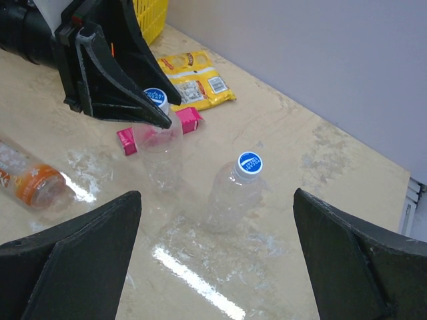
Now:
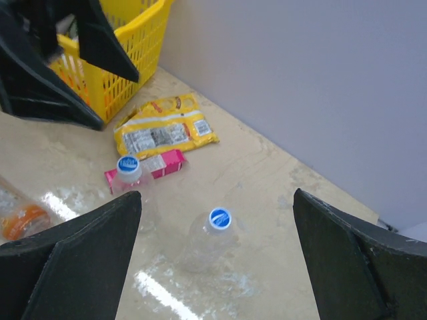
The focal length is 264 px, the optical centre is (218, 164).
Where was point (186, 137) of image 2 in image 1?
[201, 95]
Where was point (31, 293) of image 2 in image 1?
on the gripper
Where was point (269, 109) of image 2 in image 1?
[289, 61]
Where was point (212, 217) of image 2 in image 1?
[241, 162]
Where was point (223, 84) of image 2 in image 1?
[237, 37]
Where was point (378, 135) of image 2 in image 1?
[416, 79]
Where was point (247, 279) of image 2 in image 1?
[273, 239]
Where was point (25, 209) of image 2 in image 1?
[38, 168]
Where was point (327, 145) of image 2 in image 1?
[354, 98]
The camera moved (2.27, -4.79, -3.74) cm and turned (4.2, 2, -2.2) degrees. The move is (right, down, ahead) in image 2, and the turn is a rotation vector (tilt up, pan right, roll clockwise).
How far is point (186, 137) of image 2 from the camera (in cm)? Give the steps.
In image 1: (201, 95)
Lens distortion: small
Without the rotation = (201, 95) rotated by (-4.2, -2, 2.2) degrees = (194, 114)
Shift in y = 114 - 137 = -23 px
Pixels from centre = 114 - 164 = -50 px
Depth = (focal length · move down - pixels from centre · move ahead) / shift = (264 · (-4.79) - (-50) · (-3.74)) / (-23) = (-1264.56 - 187) / (-23) = -1451.56 / (-23) = 63.1 cm
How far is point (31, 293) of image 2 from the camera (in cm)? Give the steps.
In image 1: it moves with the camera, so can't triangulate
Estimated depth ≈ 6.3 cm
